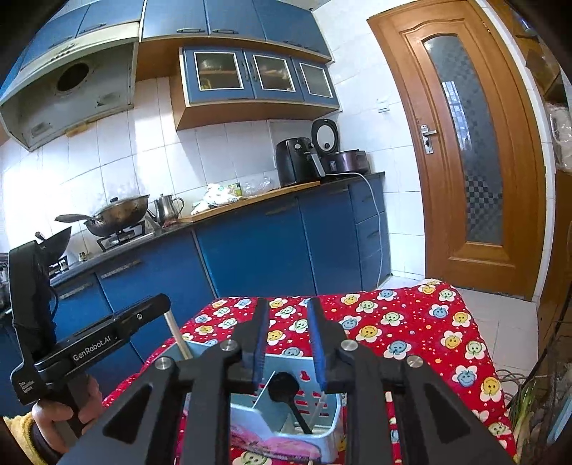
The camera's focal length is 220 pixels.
the thin white stick at (318, 408) → the wok at (122, 213) length - 865 millimetres
the point at (279, 391) → the black spoon at (286, 390) length - 6 millimetres
the metal-coloured stick at (177, 334) → the point at (166, 341) length - 229 millimetres
the point at (132, 153) → the point at (420, 162) length - 1656 millimetres
the point at (337, 101) → the point at (397, 101) length - 473 millimetres
farther from viewpoint the point at (279, 391) vs the metal-coloured stick at (177, 334) - the metal-coloured stick at (177, 334)
the point at (397, 101) camera range - 1017 millimetres
